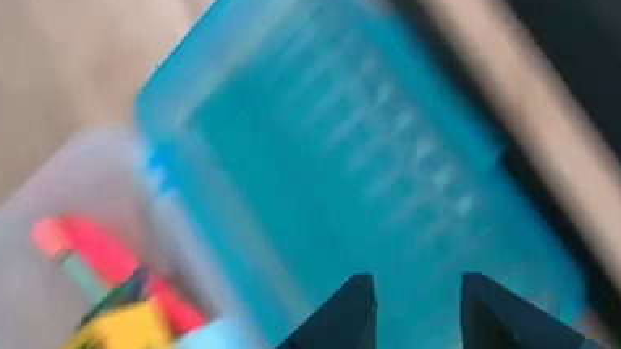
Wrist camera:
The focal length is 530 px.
### How far away does point <311, 110> sit from the point where this was shot, in centimetres? Answer in JSON.
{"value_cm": 28.5}

### Farther one, point <317, 136> or point <291, 346>? Answer in JSON.
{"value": "point <317, 136>"}

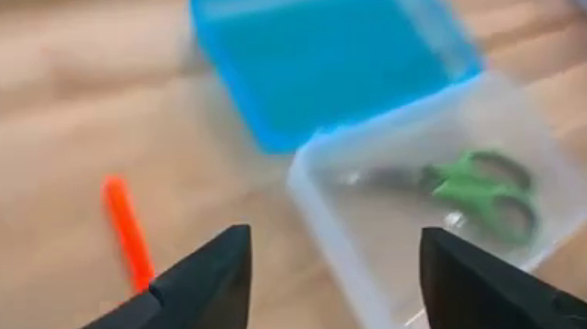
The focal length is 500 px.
### How far away does point <2, 234> sit from the point where this was shot, in centimetres? Answer in JSON.
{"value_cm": 25.9}

### Farther one, point <497, 48> or point <8, 133>? Answer in JSON.
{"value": "point <497, 48>"}

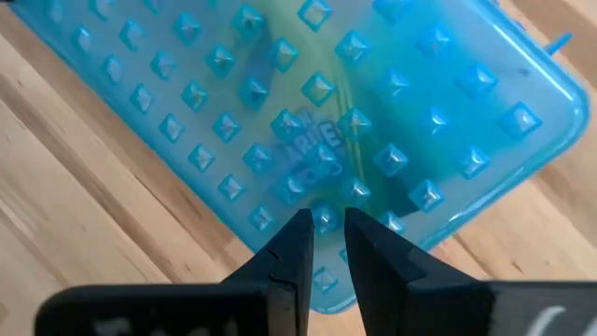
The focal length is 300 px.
### How far away does point <30, 131> sit from the point where this was shot, in centimetres? Answer in JSON.
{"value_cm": 22.8}

### Farther one, point <307, 254> or point <27, 88>? Answer in JSON.
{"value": "point <27, 88>"}

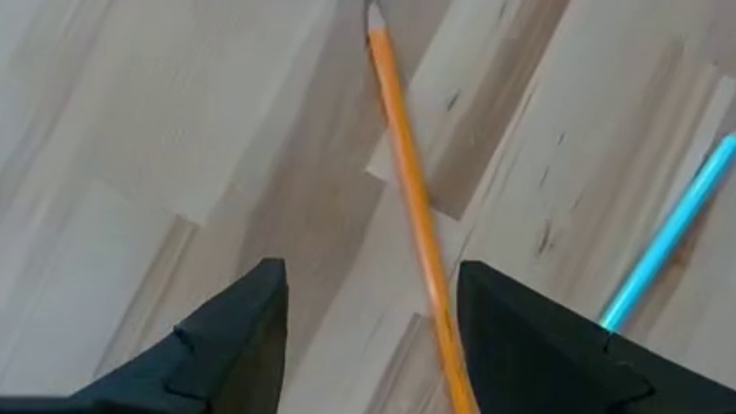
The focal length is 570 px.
### How far away does point <726, 343> sit from the point where this was shot, in centimetres? Answer in JSON.
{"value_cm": 26.9}

### Farther one, point <733, 2> or point <193, 385>? Answer in JSON.
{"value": "point <733, 2>"}

